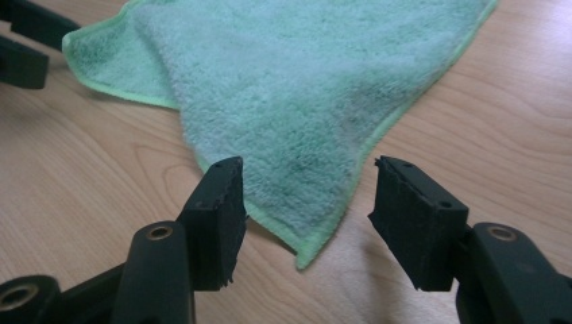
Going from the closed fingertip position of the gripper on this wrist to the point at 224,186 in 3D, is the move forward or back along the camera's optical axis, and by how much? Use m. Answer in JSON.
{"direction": "back", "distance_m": 0.035}

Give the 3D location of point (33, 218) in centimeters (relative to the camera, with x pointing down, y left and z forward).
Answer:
(2.8, 12.6, 14.5)

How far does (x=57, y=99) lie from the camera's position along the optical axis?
0.202 metres

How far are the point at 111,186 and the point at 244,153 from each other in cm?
8.2

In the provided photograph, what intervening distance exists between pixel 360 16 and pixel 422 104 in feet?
0.295

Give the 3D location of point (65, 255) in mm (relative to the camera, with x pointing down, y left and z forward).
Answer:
(42, 99, 130)

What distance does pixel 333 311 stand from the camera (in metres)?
0.104

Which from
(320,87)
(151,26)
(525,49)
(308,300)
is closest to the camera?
(308,300)

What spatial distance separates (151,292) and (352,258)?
8.2 centimetres

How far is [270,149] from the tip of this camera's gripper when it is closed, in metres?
0.019

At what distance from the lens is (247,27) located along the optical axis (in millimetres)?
212

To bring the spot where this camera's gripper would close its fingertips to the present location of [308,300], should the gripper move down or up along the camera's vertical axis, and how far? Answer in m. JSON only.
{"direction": "down", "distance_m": 0.044}

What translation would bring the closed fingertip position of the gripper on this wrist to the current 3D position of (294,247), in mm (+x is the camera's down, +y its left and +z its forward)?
(28, 5, 5)

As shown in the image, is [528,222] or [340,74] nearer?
[528,222]

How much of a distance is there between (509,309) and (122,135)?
18.5cm

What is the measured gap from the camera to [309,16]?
0.212m

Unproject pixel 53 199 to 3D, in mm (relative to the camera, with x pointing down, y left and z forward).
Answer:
(19, 120, 150)

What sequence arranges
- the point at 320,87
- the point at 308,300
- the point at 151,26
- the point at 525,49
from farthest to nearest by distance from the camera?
the point at 151,26
the point at 525,49
the point at 320,87
the point at 308,300

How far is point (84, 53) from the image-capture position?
0.654 ft

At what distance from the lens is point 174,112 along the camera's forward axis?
17.7cm

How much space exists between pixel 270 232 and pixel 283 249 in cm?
1.3

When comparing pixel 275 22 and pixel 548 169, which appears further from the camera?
pixel 275 22

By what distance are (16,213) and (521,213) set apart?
23.2 cm

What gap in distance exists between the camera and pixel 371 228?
0.391 ft

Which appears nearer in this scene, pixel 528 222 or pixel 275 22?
pixel 528 222

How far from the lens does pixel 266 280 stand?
0.113 meters

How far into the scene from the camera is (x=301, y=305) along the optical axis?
0.106 m
